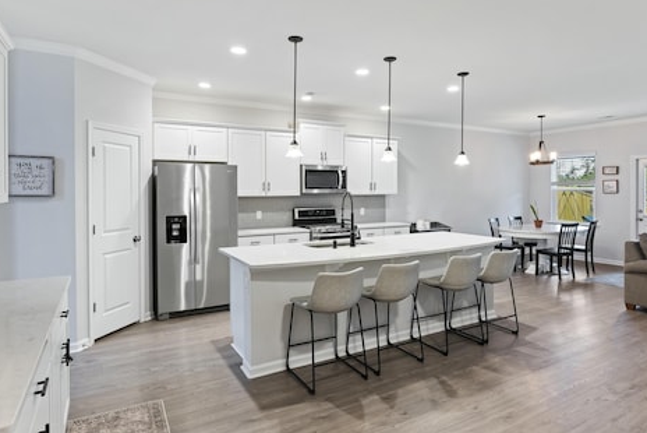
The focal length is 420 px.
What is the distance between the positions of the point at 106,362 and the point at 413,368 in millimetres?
2556

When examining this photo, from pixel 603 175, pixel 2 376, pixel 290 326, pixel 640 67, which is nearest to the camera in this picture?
pixel 2 376

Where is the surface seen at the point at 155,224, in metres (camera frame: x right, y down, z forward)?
(-1.87, 0.08, 4.75)

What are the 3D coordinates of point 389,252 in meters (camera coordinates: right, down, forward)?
(0.58, 0.30, 3.71)

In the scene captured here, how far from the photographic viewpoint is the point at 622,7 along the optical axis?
2.91 m

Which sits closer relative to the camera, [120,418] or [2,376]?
[2,376]

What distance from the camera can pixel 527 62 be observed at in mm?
4188

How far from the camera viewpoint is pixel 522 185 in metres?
9.25

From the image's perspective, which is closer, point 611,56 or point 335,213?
point 611,56

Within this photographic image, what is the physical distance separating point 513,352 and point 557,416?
1.04 meters

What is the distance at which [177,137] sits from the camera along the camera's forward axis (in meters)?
5.09

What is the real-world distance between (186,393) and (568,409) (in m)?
2.59

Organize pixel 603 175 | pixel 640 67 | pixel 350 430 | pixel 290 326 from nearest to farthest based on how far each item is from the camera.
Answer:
pixel 350 430, pixel 290 326, pixel 640 67, pixel 603 175

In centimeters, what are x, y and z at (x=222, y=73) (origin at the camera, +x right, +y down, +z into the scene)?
(-109, -155, 453)

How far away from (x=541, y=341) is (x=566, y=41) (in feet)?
8.93

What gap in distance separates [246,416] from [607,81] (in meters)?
5.29

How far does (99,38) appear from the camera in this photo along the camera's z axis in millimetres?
3496

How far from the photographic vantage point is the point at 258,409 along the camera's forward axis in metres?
2.87

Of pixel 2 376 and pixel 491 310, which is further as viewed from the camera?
pixel 491 310

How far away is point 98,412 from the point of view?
2839 mm

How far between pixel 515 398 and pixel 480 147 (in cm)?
645

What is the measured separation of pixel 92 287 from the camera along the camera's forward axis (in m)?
4.06

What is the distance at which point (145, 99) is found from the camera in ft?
15.3
